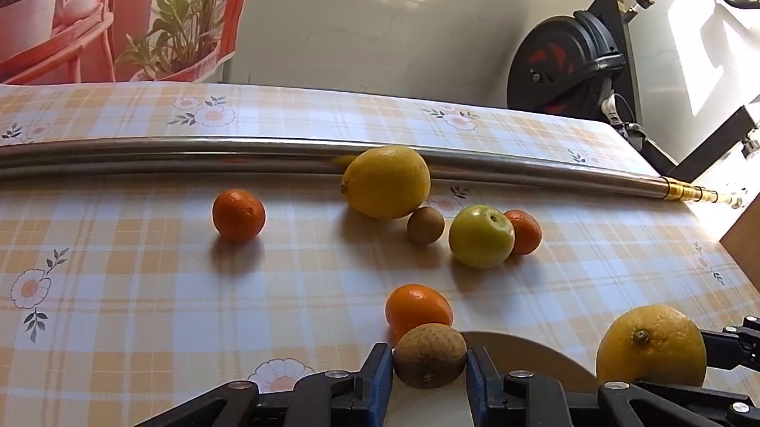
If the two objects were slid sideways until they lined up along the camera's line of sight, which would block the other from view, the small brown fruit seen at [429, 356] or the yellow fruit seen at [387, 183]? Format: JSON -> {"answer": "the small brown fruit"}
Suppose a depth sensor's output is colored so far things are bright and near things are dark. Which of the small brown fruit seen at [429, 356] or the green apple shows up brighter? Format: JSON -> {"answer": "the green apple"}
